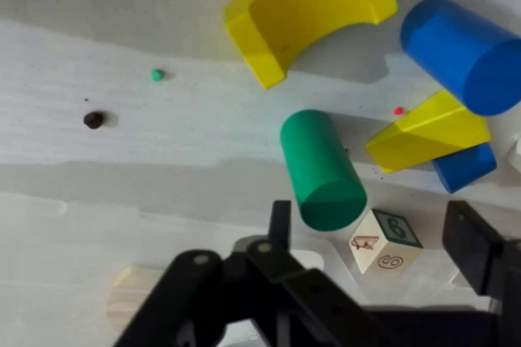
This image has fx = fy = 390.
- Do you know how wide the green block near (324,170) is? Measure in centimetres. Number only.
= 2.7
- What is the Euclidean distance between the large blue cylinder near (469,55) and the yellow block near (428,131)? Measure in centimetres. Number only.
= 6.9
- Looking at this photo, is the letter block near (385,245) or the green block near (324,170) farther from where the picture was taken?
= letter block
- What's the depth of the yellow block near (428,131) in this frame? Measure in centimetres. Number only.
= 20.2
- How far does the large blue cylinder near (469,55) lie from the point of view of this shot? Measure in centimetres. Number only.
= 13.6
